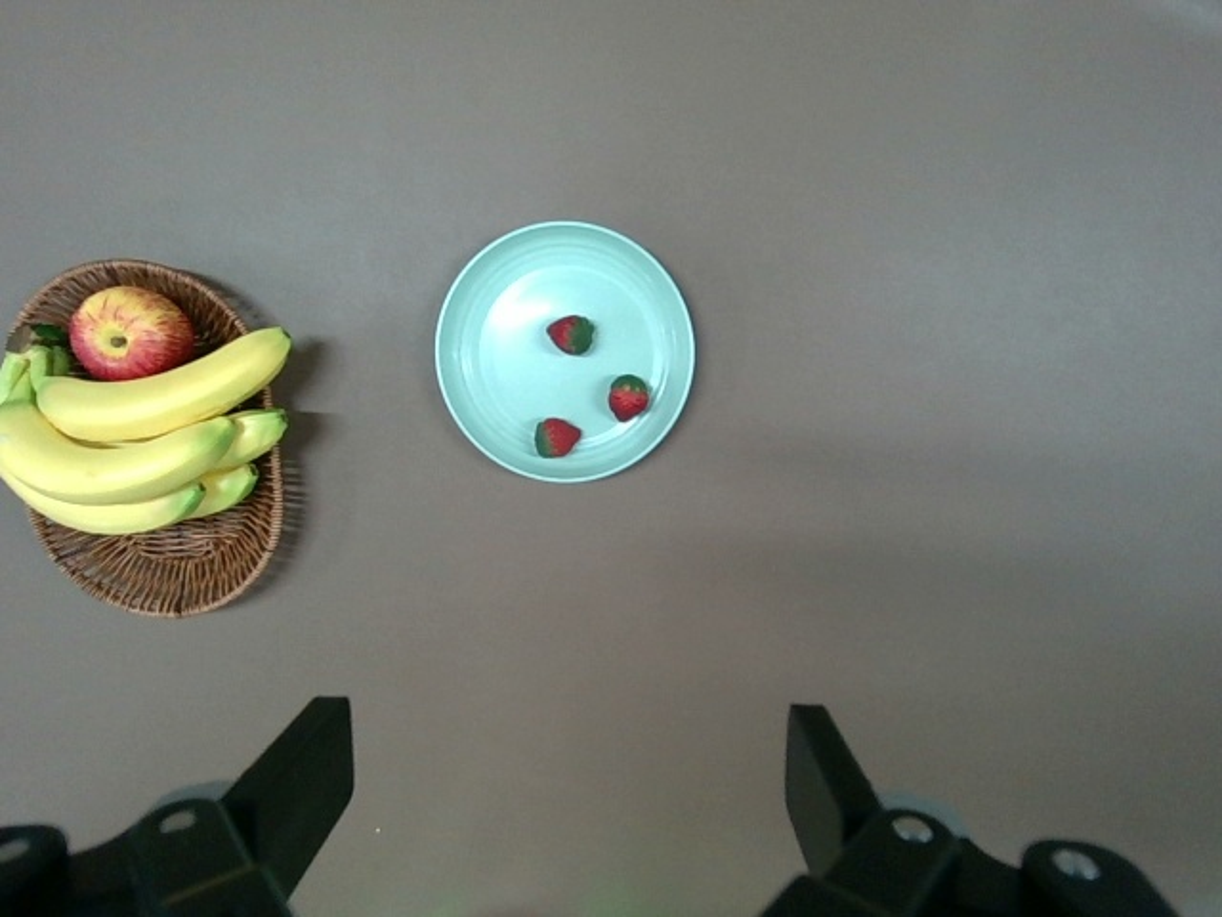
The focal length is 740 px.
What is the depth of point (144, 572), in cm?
60.6
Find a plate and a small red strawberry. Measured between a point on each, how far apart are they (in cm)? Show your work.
Plate: pixel (503, 373), depth: about 58.9 cm
Small red strawberry: pixel (631, 392), depth: about 57.3 cm
Offset across the image: about 10.3 cm
Depth offset = 58.9 - 57.3 = 1.6 cm
Distance = sqrt(offset across the image^2 + depth offset^2) = sqrt(10.3^2 + 1.6^2) = 10.4 cm
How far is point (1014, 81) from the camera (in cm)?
56.0
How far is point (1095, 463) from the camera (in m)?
0.609
